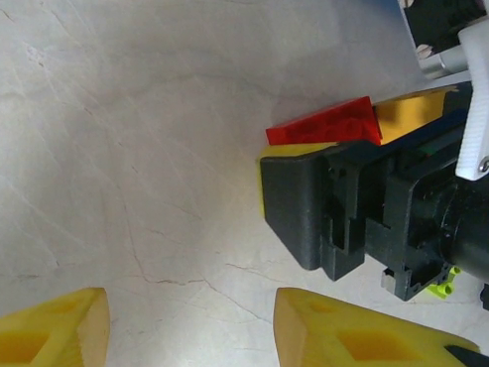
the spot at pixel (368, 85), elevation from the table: 0.000 m
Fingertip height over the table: 0.122 m
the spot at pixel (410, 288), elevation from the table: 0.093 m
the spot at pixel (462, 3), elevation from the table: 0.115 m
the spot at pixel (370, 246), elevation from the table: 0.084 m
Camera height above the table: 0.208 m
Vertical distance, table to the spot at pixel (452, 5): 0.113 m
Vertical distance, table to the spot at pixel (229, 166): 0.000 m
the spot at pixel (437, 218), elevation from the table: 0.100 m
